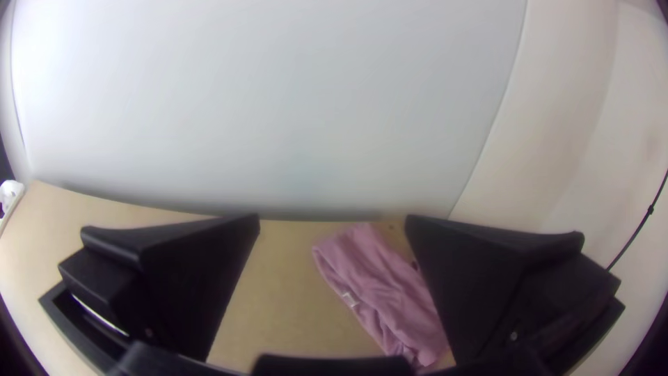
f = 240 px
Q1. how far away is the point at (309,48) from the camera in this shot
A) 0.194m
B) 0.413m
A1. B)

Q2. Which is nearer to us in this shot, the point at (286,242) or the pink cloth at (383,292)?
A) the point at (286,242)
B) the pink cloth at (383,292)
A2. B)

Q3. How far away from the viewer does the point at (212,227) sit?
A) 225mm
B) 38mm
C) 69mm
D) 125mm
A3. C)

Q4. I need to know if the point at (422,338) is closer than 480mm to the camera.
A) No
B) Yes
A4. B)

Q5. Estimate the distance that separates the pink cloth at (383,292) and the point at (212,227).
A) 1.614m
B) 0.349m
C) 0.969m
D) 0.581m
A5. B)

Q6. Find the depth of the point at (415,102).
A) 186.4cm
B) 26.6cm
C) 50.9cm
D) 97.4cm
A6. C)

